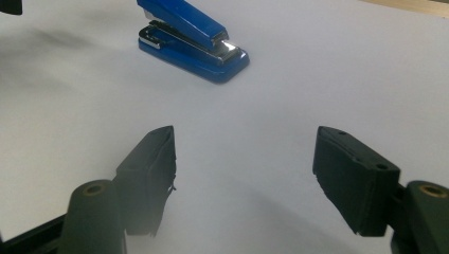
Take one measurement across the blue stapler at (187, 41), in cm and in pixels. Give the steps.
Real size ≈ 5.4 cm
Opposite edges: (177, 65), (201, 13)
Apparent size = √((201 - 177)² + (65 - 13)²) = 57 px
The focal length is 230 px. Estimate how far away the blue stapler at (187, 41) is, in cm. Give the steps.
Distance = focal length × real size / apparent size = 230 × 5.4 / 57 = 21.8 cm
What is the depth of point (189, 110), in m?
0.20
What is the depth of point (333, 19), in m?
0.28
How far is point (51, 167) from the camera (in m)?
0.17
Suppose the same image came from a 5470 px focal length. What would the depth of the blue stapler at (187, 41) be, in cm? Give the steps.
Distance = focal length × real size / apparent size = 5470 × 5.4 / 57 = 518.2 cm
